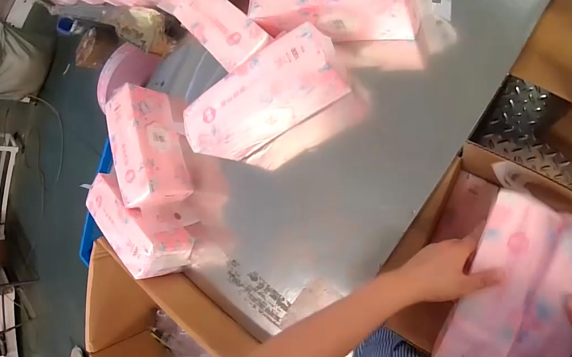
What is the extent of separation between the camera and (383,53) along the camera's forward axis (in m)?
0.585

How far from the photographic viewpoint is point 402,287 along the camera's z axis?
345 millimetres

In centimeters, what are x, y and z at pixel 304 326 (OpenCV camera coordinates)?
(1.6, 15.7, 34.2)

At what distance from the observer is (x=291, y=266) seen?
23.07 inches

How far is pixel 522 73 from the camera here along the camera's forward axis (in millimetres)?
478

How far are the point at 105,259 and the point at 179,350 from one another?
0.385 meters

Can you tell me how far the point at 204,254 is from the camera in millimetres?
679

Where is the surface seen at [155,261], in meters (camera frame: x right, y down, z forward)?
(-0.247, 0.141, 0.596)

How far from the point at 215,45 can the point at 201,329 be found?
484mm

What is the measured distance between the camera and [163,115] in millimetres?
696

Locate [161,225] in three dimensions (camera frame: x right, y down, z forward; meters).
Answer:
(-0.241, 0.080, 0.628)

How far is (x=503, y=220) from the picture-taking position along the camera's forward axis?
0.334 meters

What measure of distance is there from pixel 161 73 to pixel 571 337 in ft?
8.608

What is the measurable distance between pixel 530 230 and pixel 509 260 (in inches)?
1.75

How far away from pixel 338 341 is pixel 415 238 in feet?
0.823

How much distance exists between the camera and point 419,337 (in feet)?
1.369

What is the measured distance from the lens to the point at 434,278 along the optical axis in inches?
13.67
